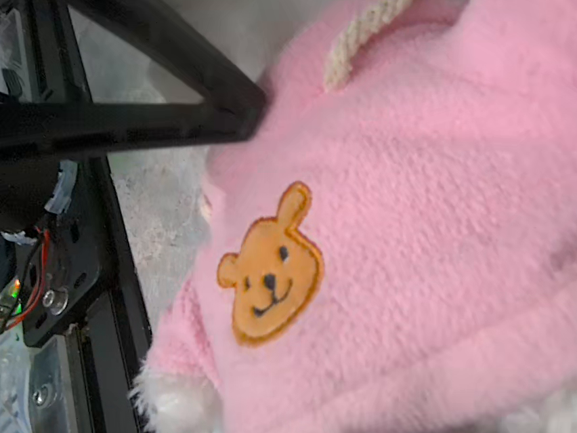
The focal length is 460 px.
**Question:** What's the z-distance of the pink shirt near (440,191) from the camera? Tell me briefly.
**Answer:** I'd say 9.0 cm.

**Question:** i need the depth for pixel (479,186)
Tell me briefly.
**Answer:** About 8.6 cm.

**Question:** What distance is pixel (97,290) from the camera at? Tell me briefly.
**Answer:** Its depth is about 30.9 cm.

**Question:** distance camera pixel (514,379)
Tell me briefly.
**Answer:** Its depth is about 7.6 cm.

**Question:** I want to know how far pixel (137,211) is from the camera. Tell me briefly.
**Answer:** That's 32.2 cm.

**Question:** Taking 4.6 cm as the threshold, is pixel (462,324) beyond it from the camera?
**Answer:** yes

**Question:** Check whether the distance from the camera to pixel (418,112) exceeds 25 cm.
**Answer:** no

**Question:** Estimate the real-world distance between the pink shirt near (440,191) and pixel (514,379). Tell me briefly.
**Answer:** They're about 3.7 cm apart.

